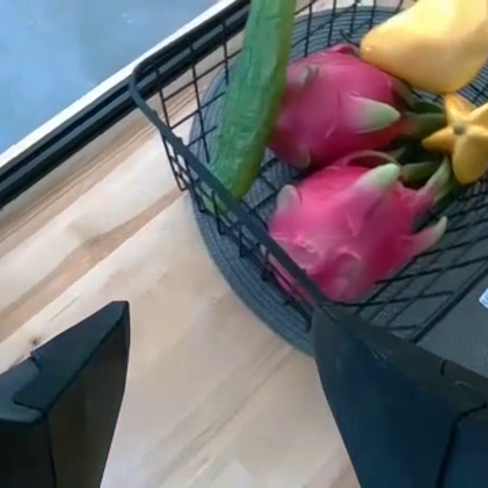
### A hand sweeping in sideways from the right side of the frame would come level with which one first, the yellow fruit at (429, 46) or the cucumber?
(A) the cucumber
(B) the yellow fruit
(B) the yellow fruit

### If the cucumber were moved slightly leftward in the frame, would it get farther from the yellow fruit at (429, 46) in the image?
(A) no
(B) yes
(B) yes

